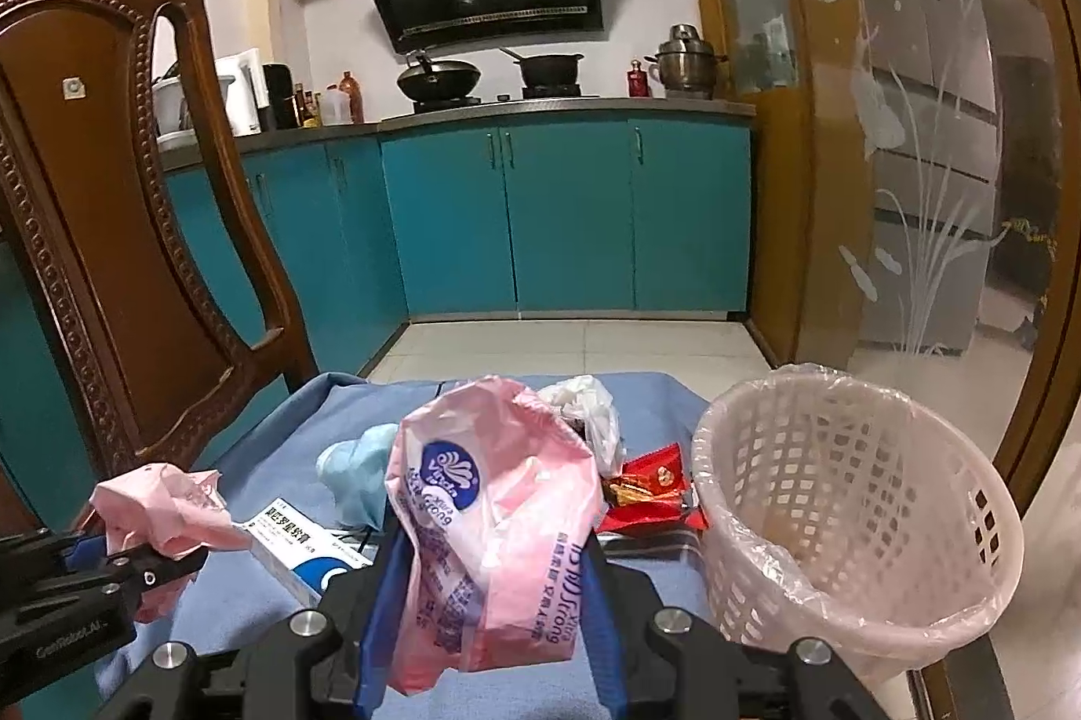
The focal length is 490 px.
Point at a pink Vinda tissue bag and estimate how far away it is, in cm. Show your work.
Position in the image: (500, 521)
Edge pixels: (409, 535), (588, 535)
Span in the image = 588 - 409 = 179 px
True span ≈ 4.0 cm
Distance = focal length · true span / span in the image = 490 · 4.0 / 179 = 10.9 cm
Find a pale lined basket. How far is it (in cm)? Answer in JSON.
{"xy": [853, 521], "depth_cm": 37.8}
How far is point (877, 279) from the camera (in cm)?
70.2
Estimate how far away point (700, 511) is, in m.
0.28
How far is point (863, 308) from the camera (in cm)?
77.5
